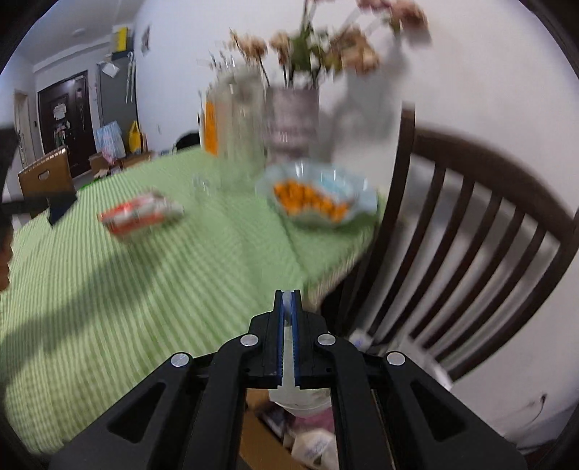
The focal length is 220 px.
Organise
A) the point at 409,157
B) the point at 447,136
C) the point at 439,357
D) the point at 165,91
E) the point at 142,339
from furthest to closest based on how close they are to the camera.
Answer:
the point at 165,91, the point at 439,357, the point at 409,157, the point at 447,136, the point at 142,339

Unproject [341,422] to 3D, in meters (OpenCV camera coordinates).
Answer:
(0.014, 0.048, 0.042)

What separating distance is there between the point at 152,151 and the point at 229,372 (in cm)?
258.6

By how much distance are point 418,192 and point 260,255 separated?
376 millimetres

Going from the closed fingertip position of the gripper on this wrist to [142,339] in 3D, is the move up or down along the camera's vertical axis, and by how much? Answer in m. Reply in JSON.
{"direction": "down", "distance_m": 0.074}

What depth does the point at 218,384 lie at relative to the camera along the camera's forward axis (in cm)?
5.4

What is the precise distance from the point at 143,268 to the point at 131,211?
0.334ft

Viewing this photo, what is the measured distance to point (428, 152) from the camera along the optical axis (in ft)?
0.932

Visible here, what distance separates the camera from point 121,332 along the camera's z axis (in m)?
0.197

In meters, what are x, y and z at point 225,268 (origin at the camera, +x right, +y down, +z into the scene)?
(-0.086, 0.040, 0.296)

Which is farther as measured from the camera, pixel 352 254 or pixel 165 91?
pixel 165 91

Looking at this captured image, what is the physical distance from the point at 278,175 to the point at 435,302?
0.414 metres

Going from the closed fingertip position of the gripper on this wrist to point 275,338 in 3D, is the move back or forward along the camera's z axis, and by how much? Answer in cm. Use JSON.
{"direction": "back", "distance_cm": 4.8}

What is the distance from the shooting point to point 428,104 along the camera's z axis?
0.328 meters

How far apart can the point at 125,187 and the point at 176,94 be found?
3.321ft

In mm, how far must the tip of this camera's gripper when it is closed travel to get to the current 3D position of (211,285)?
175

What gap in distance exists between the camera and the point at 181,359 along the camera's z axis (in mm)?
64

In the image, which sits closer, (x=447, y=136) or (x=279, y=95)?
(x=447, y=136)

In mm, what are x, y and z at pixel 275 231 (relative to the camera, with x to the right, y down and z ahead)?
(-21, -12, 354)

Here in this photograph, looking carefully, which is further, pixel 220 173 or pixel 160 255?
pixel 220 173

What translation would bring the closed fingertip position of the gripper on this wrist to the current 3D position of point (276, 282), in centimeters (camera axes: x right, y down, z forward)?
(-1.7, 1.9, 15.3)

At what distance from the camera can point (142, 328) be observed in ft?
0.661

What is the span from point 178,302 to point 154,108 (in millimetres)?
2092

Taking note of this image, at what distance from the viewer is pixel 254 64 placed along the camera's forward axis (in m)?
0.330

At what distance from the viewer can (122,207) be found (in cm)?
29.7

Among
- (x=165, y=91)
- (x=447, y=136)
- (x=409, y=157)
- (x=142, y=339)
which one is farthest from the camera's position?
(x=165, y=91)

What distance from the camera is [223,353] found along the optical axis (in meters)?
0.068
